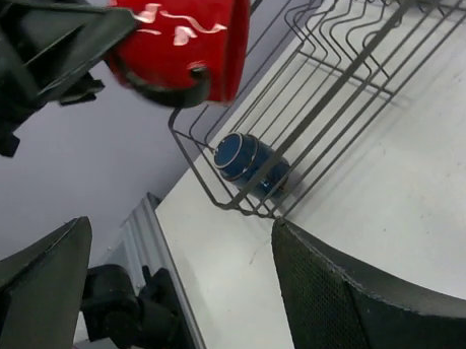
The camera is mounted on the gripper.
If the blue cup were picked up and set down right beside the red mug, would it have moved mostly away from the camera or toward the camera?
Toward the camera.
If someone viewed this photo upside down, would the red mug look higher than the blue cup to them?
No.
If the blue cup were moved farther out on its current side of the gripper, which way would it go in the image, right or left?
Right.
